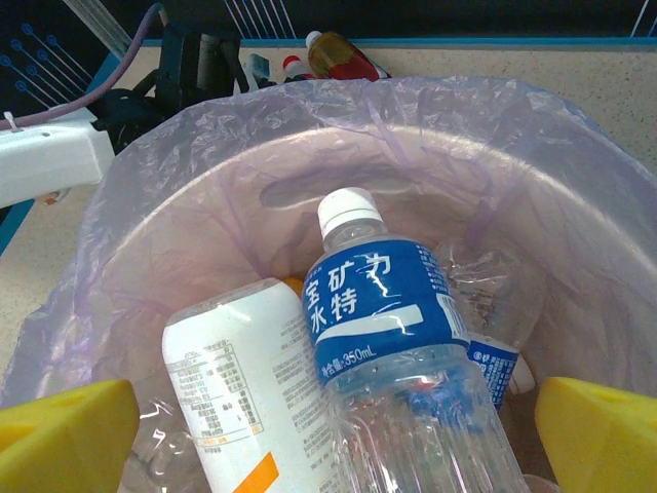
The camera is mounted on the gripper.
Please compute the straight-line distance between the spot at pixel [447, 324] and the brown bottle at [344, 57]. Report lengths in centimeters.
49.4 cm
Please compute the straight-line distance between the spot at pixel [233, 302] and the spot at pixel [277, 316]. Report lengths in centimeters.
2.1 cm
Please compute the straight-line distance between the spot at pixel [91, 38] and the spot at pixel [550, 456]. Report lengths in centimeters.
103.1 cm
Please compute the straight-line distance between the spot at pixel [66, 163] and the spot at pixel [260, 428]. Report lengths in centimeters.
29.8 cm
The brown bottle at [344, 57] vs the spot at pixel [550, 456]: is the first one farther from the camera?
yes
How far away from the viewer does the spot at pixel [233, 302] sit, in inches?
7.0 in
